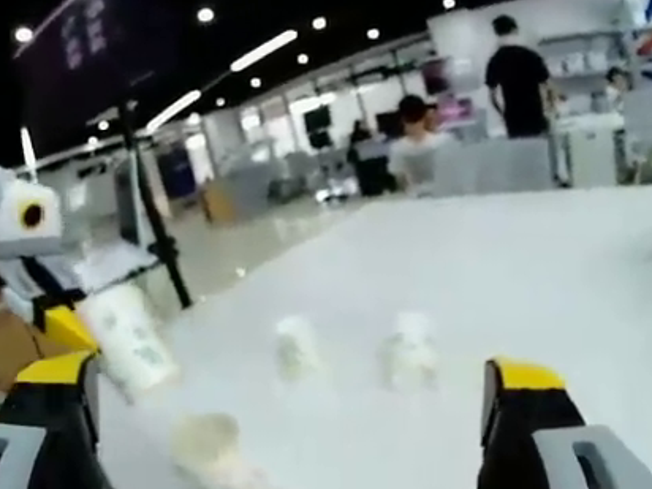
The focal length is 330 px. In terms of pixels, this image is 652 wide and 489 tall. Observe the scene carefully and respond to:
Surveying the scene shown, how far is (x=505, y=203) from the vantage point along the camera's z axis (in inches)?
36.38

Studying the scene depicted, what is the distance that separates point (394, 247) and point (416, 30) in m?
5.098

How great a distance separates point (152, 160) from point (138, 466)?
5.356 m

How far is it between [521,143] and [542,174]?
12.5cm

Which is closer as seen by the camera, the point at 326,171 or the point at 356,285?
the point at 356,285

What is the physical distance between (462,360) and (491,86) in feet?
7.653

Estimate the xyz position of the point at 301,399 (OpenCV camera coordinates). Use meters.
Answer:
(-0.028, 0.205, 0.408)

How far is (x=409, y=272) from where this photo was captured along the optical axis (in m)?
0.690

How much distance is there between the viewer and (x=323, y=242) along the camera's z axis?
101.7 centimetres

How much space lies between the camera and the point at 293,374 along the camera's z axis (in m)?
0.446

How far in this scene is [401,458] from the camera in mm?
287

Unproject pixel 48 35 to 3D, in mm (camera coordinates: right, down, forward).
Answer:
(-712, -534, 512)

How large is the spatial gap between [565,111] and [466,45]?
1731 mm

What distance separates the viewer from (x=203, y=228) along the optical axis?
5.129 m

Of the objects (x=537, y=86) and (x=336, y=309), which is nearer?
(x=336, y=309)

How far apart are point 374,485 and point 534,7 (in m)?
5.228

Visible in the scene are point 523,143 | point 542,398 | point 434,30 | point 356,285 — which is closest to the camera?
point 542,398

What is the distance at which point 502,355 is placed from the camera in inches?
15.13

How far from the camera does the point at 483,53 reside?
3841mm

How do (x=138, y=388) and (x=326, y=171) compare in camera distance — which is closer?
(x=138, y=388)

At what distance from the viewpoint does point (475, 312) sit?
1.613ft

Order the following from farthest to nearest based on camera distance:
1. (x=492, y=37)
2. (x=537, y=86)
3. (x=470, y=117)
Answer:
(x=492, y=37), (x=470, y=117), (x=537, y=86)

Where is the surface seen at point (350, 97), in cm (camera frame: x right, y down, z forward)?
(42.4, -228.1, 488.0)
